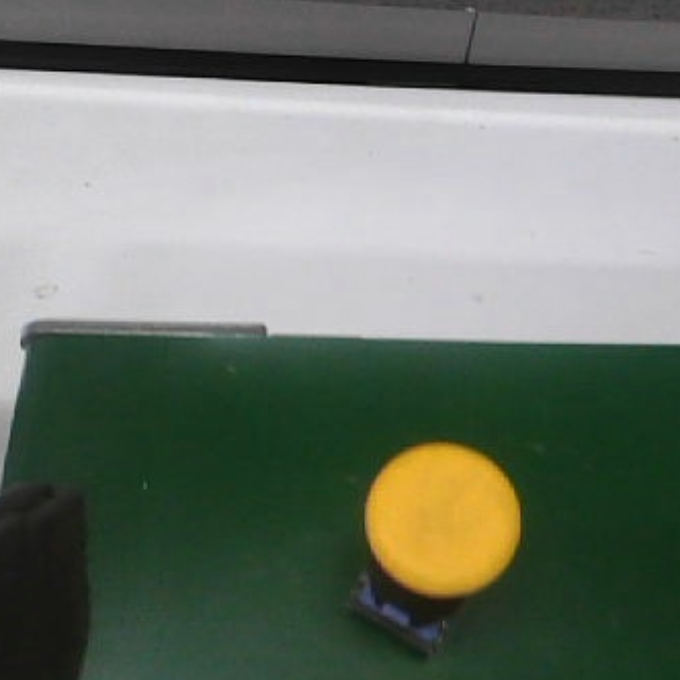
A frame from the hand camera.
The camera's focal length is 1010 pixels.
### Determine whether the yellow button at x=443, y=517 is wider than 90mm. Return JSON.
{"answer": false}

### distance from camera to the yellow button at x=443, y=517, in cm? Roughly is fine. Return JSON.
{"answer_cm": 25}

